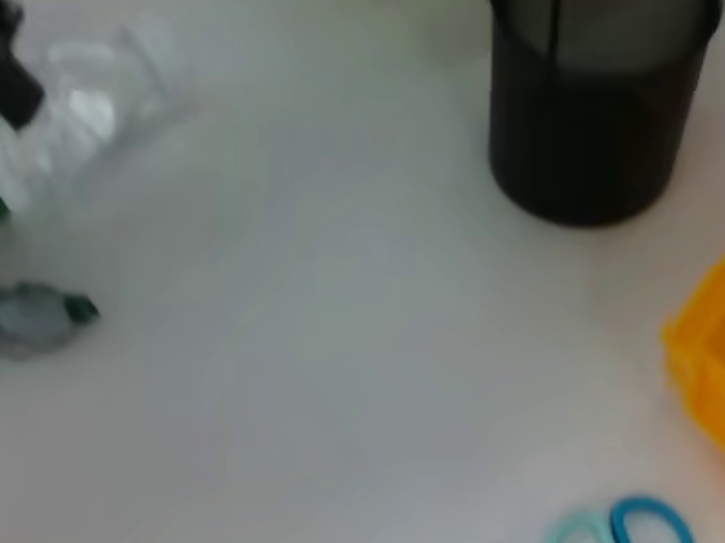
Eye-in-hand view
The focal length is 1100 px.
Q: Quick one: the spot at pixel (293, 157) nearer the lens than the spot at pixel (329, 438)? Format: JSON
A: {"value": false}
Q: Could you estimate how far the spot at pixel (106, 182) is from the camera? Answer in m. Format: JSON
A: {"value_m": 0.490}
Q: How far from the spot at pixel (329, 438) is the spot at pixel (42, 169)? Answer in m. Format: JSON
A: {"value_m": 0.164}
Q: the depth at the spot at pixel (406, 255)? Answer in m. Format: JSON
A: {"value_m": 0.462}
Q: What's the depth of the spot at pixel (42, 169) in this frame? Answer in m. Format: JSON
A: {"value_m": 0.464}
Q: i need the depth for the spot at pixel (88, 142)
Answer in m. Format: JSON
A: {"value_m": 0.484}
